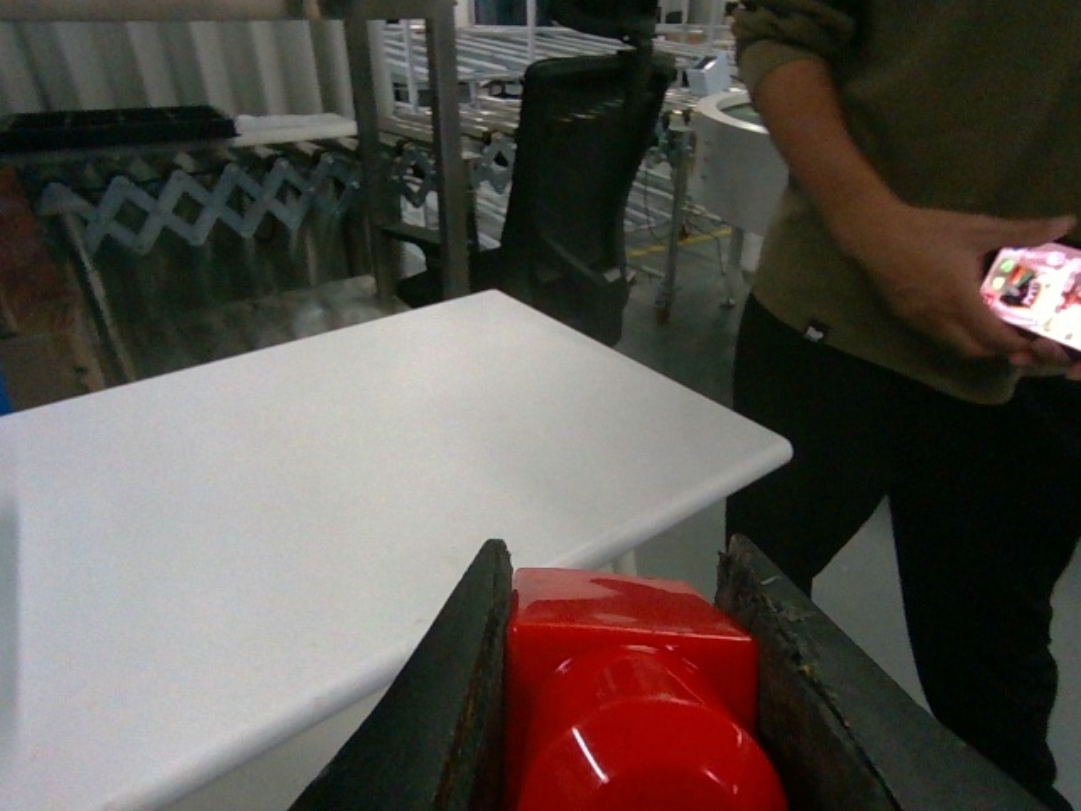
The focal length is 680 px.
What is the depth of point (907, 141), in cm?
53.8
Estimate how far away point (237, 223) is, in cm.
157.9
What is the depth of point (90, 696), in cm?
40.5
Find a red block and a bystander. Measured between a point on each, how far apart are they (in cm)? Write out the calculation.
Red block: pixel (629, 678), depth ~ 7.4 cm
Bystander: pixel (879, 222), depth ~ 52.3 cm
Gap across the image ~ 30.8 cm
Depth gap = 52.3 - 7.4 = 44.9 cm
Total distance = sqrt(gap across the image**2 + depth gap**2) = sqrt(30.8**2 + 44.9**2) = 54.4 cm
